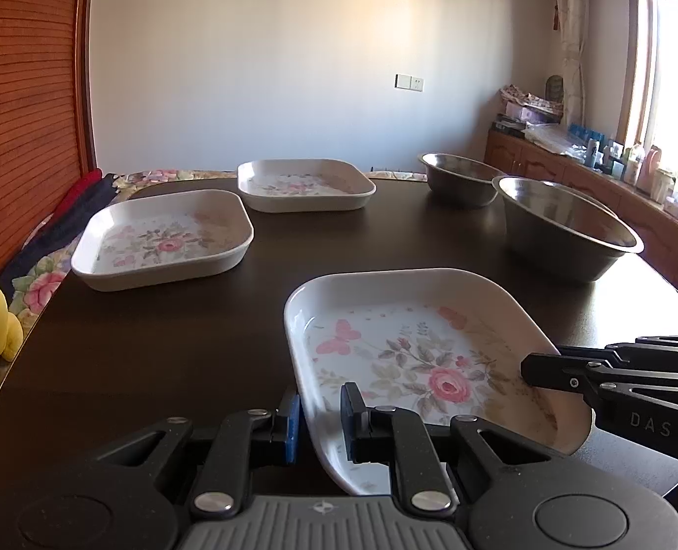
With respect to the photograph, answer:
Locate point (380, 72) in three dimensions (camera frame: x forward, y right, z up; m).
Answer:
(1.894, 0.247, 1.183)

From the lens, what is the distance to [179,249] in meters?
0.280

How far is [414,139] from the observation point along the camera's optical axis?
2.130 metres

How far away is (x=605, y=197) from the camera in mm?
1270

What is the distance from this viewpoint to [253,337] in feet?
0.665

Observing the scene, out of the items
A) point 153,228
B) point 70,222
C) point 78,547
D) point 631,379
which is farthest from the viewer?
point 70,222

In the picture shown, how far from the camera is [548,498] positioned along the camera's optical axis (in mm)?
52

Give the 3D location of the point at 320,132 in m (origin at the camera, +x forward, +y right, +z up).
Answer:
(2.038, -0.102, 0.837)

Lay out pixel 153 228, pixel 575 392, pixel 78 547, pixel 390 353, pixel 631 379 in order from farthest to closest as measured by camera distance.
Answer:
pixel 153 228
pixel 390 353
pixel 575 392
pixel 631 379
pixel 78 547

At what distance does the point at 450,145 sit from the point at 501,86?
0.554m

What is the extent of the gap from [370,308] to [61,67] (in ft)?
3.889

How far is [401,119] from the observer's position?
2058mm

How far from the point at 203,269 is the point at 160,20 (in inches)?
83.00

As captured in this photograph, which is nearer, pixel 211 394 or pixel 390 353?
pixel 211 394

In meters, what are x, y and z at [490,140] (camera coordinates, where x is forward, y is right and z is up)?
(2.125, 0.972, 0.883)

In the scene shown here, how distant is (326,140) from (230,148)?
0.558m

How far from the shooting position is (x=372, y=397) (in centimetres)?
16.9

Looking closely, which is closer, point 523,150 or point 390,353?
point 390,353

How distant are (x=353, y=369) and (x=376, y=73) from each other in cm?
211.8

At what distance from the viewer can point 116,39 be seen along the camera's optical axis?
1487 millimetres

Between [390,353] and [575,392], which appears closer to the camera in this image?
[575,392]

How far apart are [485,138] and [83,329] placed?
2463 mm

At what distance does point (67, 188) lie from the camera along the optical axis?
0.903 meters
